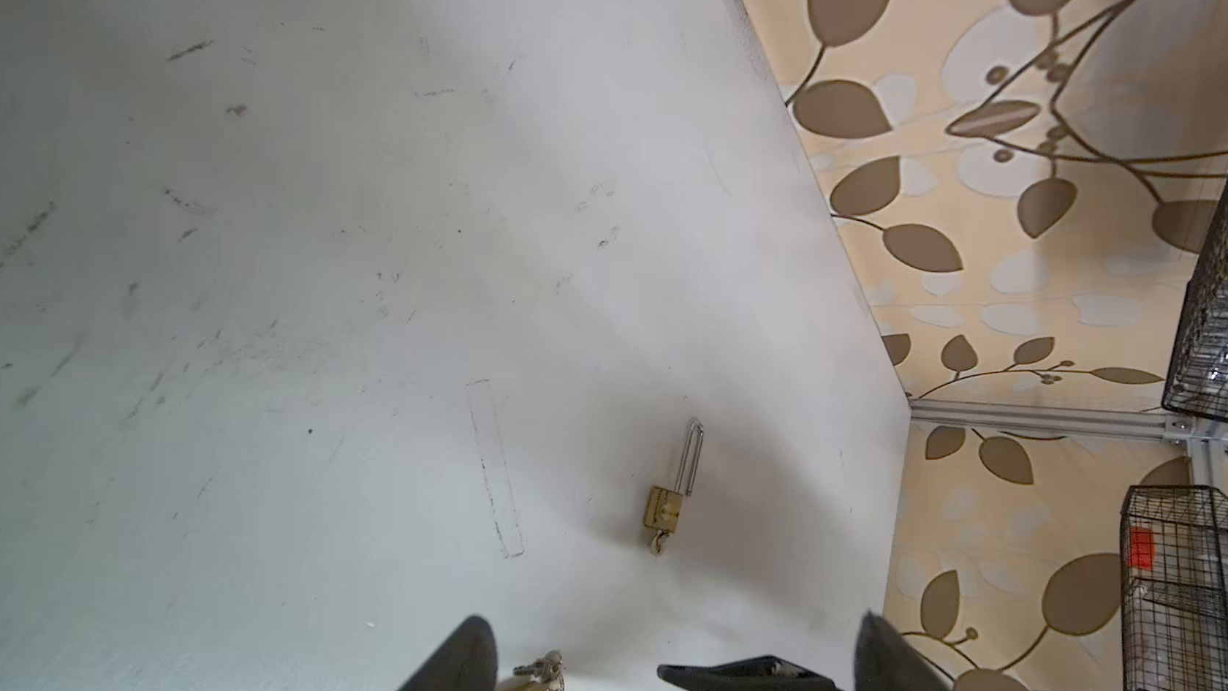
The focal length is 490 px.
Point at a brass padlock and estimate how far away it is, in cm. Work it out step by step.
Pixel: (662, 504)
Endpoints: (649, 544), (699, 422)
Span in pixels = √((699 - 649)² + (544 - 422)²) = 132 px
Real span ≈ 9.4 cm
Depth = focal length × real span / span in pixels = 490 × 9.4 / 132 = 34.9 cm
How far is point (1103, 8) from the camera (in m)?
0.38
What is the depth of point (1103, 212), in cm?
52.1
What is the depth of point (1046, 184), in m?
0.52
